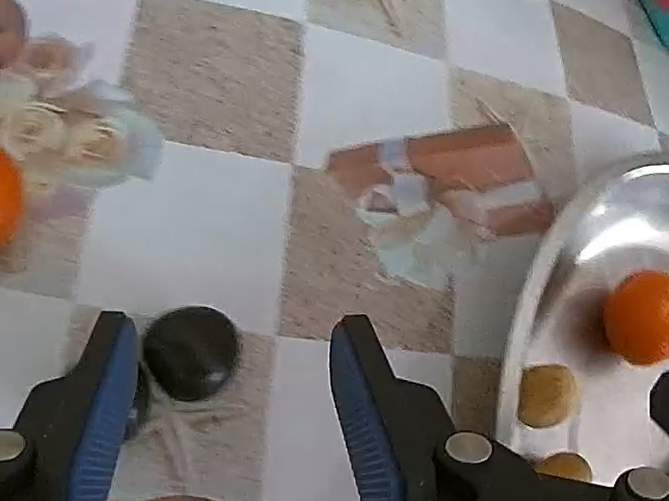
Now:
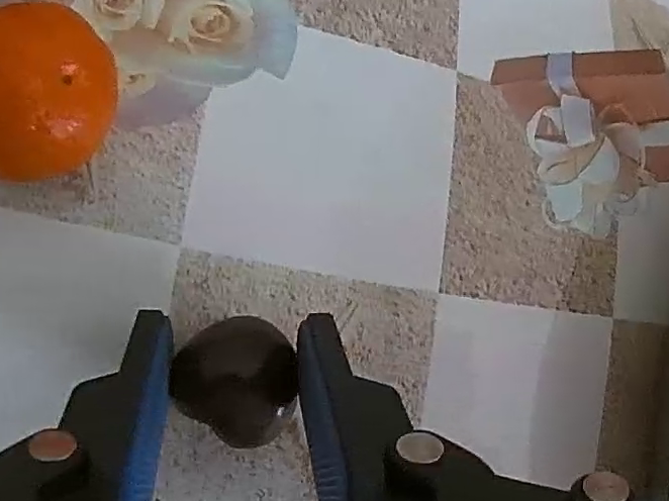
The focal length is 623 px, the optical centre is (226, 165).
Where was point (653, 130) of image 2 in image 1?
[495, 193]
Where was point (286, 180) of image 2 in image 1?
[151, 254]
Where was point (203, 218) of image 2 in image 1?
[90, 282]
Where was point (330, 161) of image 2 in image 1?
[185, 239]
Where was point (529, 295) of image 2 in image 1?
hidden
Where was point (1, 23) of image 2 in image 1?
out of view
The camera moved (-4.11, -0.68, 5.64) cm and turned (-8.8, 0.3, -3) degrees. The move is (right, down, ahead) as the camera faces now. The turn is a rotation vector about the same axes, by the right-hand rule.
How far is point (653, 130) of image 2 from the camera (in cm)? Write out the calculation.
In image 1: (495, 193)
Lens distortion: too large to triangulate
Depth ≈ 18.0 cm
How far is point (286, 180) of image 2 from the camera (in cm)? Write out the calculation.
In image 1: (151, 254)
Lens distortion: small
With the camera's turn undone = (151, 254) rotated by (8.8, -0.3, 3) degrees = (146, 154)
Disparity in x = 146 - 286 = -140 px
Pixels from centre = 146 - 226 = -80 px
Depth = (focal length × move right - pixels from centre × move ahead) / disparity = (623 × (-4.11) - (-80) × 5.64) / (-140) = (-2560.53 - (-451.2)) / (-140) = -2109.33 / (-140) = 15.1 cm
